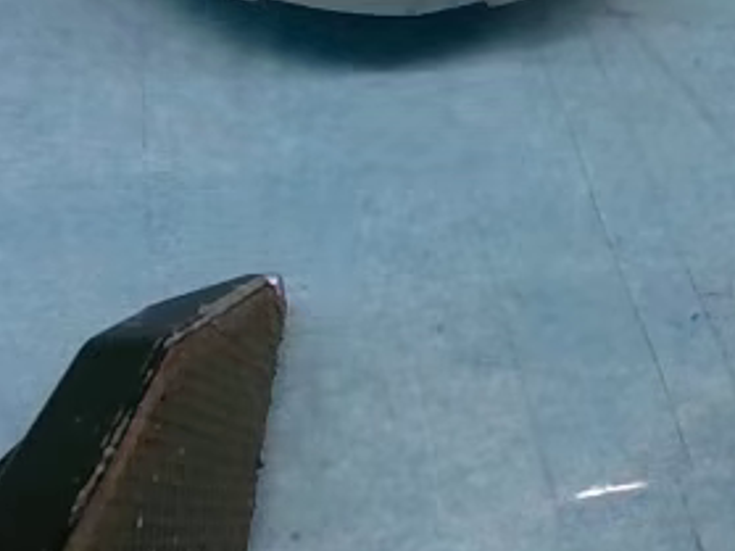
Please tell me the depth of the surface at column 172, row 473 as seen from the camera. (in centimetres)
7.9
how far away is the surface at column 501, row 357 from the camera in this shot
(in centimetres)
12.3
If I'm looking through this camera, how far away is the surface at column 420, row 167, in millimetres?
136
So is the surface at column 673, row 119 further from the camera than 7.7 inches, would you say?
no
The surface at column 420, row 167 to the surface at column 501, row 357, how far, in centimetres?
2.9
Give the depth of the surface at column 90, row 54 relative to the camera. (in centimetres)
14.3
